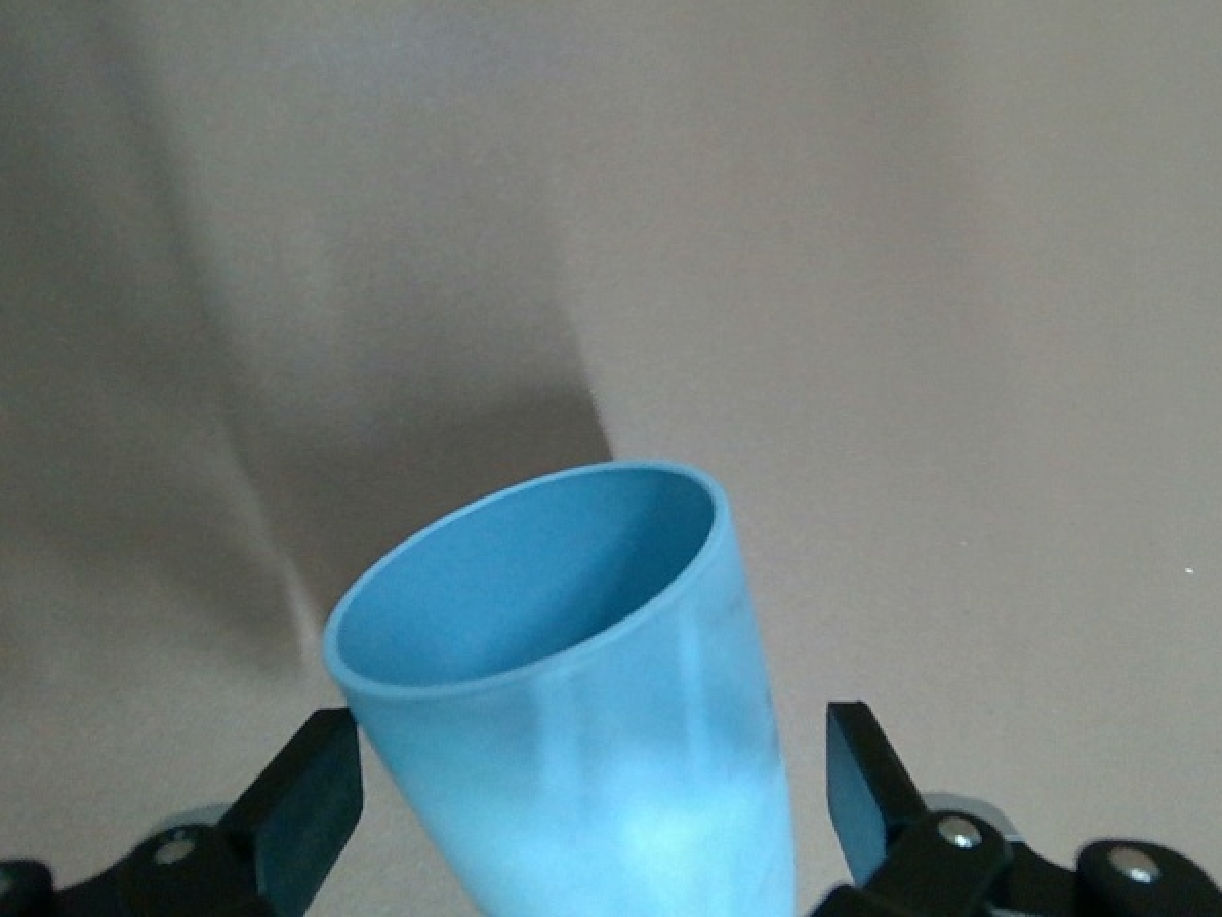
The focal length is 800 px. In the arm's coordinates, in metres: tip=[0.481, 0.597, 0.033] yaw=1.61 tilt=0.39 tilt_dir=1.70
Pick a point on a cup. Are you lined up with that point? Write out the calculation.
Cup: at (601, 755)
Spot straight below the gripper: (594, 716)
Error right in the picture ≈ -0.012 m
Error up in the picture ≈ 0.011 m (measured in the arm's xy plane; from this camera angle, the point appears below the landing spot)
Picture right, in the arm's axes = (cos(yaw), sin(yaw)) = (cos(1.61), sin(1.61)) = (-0.039, 0.999)
Picture up, in the arm's axes = (-sin(yaw), cos(yaw)) = (-0.999, -0.039)
Move = error right * picture right + error up * picture up = -0.012 * (-0.039, 0.999) + 0.011 * (-0.999, -0.039) = (-0.011, -0.012) m
New position = tip + move = (0.481, 0.597) + (-0.011, -0.012) = (0.470, 0.585) m
Distance to move = sqrt((-0.011)^2 + (-0.012)^2) = 0.016 m
Lined up (within 0.02 m)? 0.016 < 0.02, so yes
